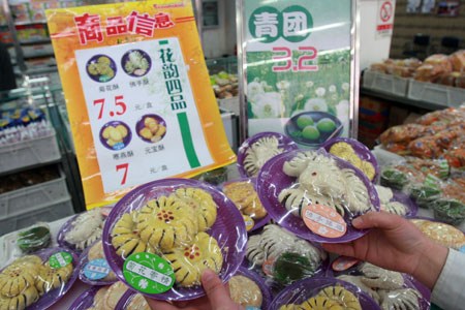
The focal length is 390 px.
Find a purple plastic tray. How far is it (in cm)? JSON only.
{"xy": [219, 230], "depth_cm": 52.9}
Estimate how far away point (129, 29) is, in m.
0.598
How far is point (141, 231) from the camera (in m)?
0.477
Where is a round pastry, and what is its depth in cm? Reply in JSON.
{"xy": [166, 223], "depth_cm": 48.0}
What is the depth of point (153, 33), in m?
0.612
